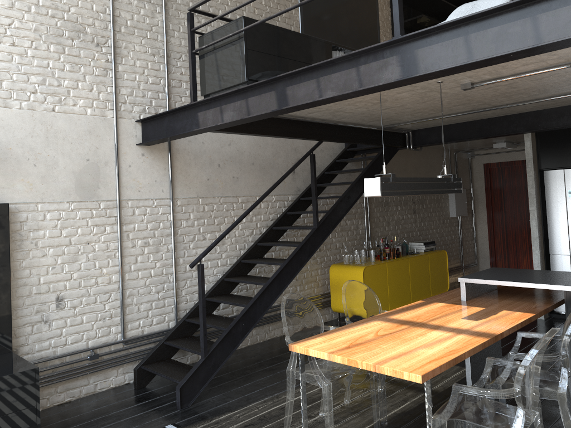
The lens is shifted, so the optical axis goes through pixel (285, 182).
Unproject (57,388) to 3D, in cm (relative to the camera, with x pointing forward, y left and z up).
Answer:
(419, 194, -176)

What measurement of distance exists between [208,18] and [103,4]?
1245mm

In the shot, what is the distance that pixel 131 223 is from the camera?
4.76 meters

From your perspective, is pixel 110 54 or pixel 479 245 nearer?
pixel 110 54

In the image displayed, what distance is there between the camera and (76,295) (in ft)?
14.3

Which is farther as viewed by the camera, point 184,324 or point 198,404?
point 184,324

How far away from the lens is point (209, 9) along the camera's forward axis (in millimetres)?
5591

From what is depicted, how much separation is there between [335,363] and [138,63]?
3.38 meters

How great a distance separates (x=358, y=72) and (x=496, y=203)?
7.76 metres

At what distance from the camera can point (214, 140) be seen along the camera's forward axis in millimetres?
5514

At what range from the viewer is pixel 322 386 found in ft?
10.2

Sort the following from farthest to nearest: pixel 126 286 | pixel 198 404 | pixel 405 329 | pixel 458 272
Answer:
pixel 458 272 → pixel 126 286 → pixel 198 404 → pixel 405 329

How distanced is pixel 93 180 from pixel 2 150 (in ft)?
2.56

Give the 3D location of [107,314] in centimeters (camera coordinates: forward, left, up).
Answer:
(453, 163, -121)

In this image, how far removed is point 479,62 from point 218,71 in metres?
2.23

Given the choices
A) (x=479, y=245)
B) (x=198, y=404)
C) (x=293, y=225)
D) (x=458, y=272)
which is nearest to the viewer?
(x=198, y=404)

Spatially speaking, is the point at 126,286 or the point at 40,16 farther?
the point at 126,286

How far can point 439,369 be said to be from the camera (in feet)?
8.36

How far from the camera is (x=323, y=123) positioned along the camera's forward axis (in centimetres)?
525

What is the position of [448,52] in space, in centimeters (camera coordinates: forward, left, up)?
(258, -85, 68)

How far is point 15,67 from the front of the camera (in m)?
4.13

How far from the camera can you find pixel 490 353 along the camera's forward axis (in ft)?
14.2

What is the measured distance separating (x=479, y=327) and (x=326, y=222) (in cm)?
234
